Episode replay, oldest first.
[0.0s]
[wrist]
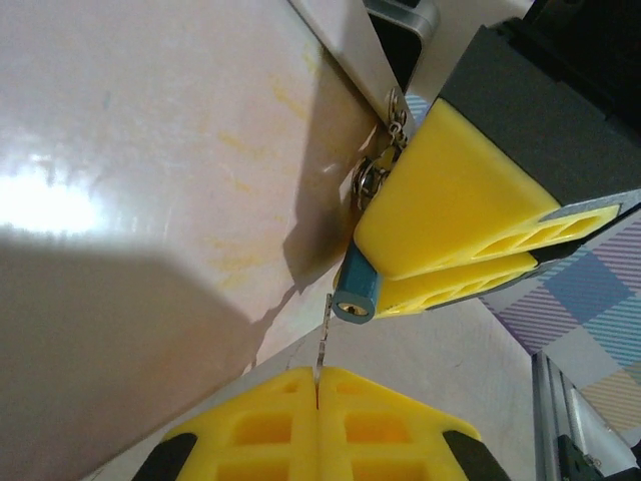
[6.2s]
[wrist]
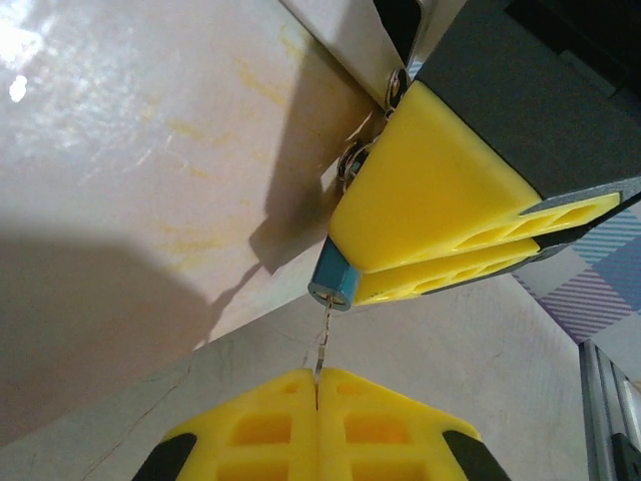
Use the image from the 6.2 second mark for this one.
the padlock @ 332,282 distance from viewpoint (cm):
9.0
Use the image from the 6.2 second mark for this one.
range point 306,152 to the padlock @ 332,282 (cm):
3.2
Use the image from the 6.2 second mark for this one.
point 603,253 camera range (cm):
57.9
